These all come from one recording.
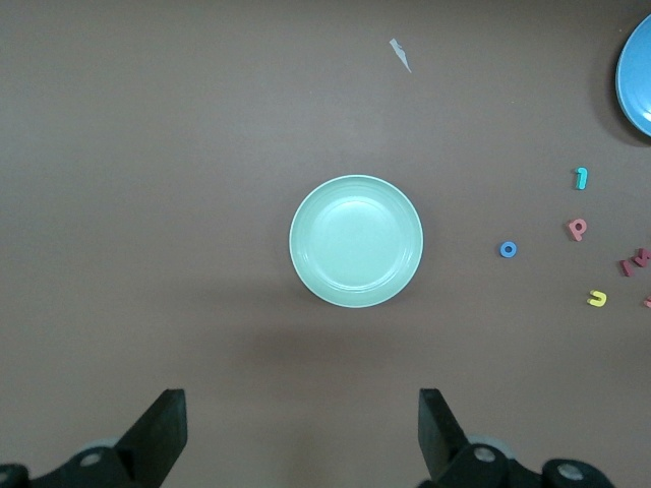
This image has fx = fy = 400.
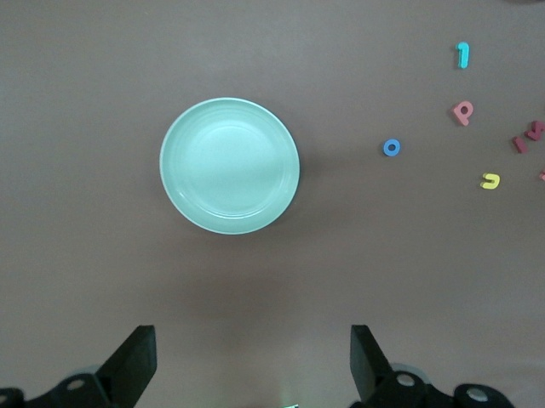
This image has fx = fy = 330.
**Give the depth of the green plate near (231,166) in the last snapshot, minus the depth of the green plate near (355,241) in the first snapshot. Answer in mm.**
-114

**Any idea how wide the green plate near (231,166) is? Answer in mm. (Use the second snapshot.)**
198

